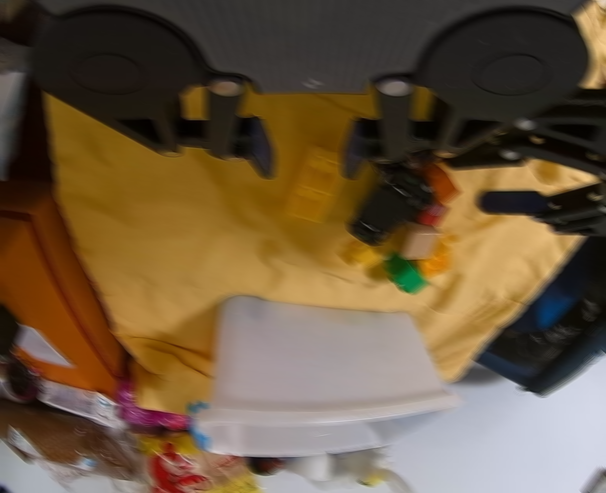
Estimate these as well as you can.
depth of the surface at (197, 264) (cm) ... 24.4
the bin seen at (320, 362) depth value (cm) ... 24.9
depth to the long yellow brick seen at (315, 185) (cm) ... 18.7
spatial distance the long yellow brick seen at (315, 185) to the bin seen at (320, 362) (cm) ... 15.9
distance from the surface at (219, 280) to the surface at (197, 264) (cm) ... 3.0
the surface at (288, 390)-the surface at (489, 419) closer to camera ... surface at (288, 390)
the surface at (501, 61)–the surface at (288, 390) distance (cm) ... 24.1
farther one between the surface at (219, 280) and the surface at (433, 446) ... surface at (433, 446)
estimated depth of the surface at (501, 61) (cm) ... 3.9
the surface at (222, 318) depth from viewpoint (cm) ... 26.9
